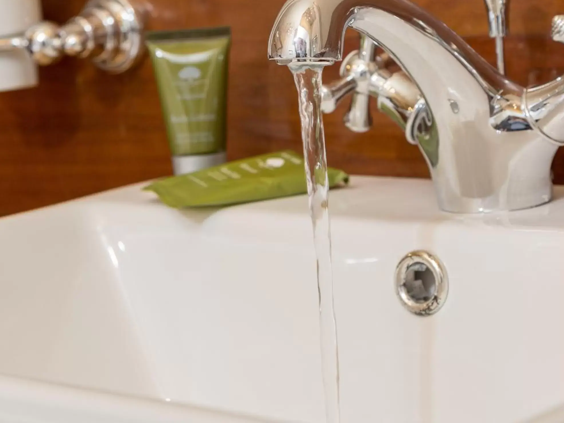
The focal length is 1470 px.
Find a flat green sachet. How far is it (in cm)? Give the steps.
Pixel: (240, 181)
Edge pixels: (143, 188), (345, 172)
Apparent size = √((345 - 143)² + (188 - 172)²) = 203 px
Real size ≈ 9.7 cm
Distance = focal length × real size / apparent size = 1470 × 9.7 / 203 = 70.2 cm
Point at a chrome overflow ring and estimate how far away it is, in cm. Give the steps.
Pixel: (421, 283)
Edge pixels: (415, 251), (427, 314)
Apparent size = √((427 - 415)² + (314 - 251)²) = 64 px
Real size ≈ 2.7 cm
Distance = focal length × real size / apparent size = 1470 × 2.7 / 64 = 62.0 cm
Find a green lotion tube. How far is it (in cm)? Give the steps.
Pixel: (192, 94)
Edge pixels: (187, 31), (199, 168)
Apparent size = √((199 - 187)² + (168 - 31)²) = 138 px
Real size ≈ 7.1 cm
Distance = focal length × real size / apparent size = 1470 × 7.1 / 138 = 75.6 cm
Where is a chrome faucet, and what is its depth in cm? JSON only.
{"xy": [457, 91], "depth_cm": 63.1}
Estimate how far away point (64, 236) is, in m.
0.722
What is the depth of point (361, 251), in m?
0.640
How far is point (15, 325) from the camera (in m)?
0.679
